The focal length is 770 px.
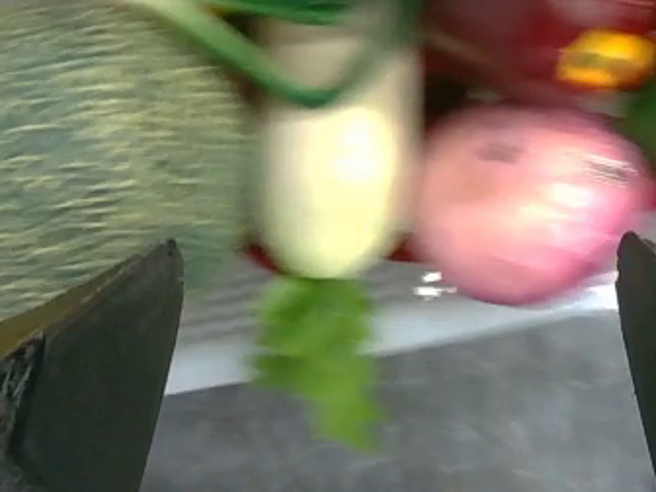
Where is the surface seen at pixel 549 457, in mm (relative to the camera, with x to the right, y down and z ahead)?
(115, 109, 398)

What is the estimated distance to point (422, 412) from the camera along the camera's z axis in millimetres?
401

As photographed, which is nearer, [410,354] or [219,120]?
[219,120]

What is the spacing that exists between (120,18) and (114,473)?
0.504 feet

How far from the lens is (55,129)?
0.698 ft

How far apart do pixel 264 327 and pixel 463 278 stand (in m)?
0.072

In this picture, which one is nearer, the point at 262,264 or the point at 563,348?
the point at 262,264

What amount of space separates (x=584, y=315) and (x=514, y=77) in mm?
191

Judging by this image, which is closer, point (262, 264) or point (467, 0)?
point (467, 0)

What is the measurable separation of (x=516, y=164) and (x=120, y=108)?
11.9 centimetres

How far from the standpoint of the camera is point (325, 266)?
26.2cm

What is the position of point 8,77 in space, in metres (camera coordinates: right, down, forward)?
(-0.087, -0.047, 0.214)

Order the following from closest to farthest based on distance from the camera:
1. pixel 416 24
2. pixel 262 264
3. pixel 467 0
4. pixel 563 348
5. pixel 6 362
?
pixel 6 362 → pixel 467 0 → pixel 416 24 → pixel 262 264 → pixel 563 348

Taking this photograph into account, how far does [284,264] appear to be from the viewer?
0.885 ft

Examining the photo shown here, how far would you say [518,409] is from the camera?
0.394m

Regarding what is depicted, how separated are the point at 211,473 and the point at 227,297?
137mm

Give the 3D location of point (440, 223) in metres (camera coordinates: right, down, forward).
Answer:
(0.036, -0.007, 0.246)

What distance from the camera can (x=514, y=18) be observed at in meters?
0.212

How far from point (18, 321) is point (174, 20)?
0.505 feet

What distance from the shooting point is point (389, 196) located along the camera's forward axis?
0.849 ft

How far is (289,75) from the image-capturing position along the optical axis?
254mm

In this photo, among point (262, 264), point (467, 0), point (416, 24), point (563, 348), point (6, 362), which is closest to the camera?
point (6, 362)

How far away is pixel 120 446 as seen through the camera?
0.124 m
